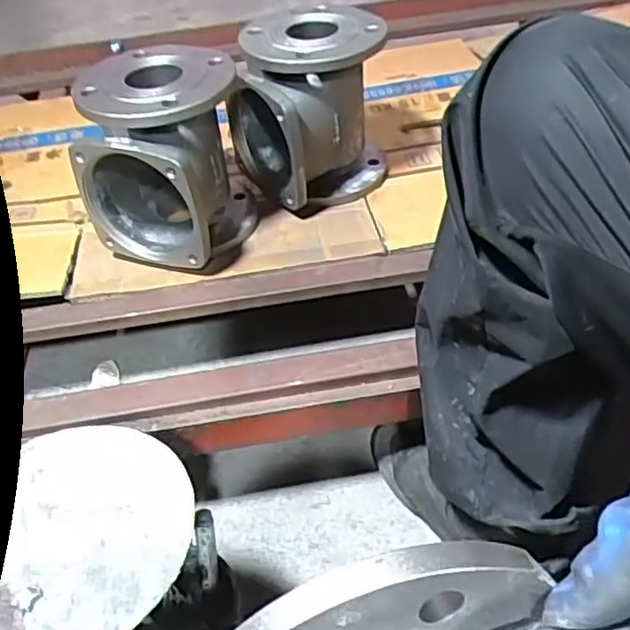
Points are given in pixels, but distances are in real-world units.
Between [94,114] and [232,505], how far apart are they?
42.7 centimetres

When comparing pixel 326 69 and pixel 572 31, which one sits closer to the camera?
pixel 572 31

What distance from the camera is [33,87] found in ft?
4.131

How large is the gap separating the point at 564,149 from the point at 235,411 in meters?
0.408

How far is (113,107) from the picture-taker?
2.196 ft

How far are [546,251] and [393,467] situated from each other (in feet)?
1.149

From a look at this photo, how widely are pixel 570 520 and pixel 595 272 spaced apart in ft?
0.721

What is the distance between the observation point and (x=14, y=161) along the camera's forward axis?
0.984 meters

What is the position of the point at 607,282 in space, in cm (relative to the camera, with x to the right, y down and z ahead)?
(16.4, -1.8, 36.8)

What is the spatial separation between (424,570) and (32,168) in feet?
3.044

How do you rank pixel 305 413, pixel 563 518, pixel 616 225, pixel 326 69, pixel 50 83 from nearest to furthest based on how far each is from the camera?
pixel 616 225
pixel 563 518
pixel 305 413
pixel 326 69
pixel 50 83

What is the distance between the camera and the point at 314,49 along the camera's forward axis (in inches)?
29.40

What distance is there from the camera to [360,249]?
0.795 meters

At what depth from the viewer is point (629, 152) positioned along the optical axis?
33.6 centimetres

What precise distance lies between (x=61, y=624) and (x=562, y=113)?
0.394 m

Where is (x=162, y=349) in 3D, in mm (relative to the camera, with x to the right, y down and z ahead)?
(-199, 45, 857)

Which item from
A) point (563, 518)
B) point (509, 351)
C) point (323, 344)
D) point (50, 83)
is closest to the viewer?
point (509, 351)

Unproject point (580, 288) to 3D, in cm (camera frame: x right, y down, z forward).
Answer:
(15.5, -1.5, 38.4)

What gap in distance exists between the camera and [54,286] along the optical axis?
0.749 meters

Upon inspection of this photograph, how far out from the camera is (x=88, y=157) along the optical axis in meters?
0.693

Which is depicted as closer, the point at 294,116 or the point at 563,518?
the point at 563,518

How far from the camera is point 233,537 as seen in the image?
0.660 meters
